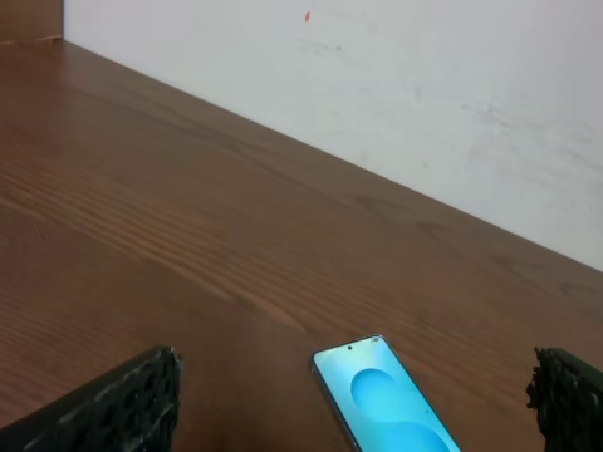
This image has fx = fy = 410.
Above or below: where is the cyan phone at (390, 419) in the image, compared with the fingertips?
below
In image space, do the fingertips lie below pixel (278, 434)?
no
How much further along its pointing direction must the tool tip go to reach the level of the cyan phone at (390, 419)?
approx. 11.6 cm
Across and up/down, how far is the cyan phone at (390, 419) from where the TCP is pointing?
right by 2.4 cm, down by 16.4 cm
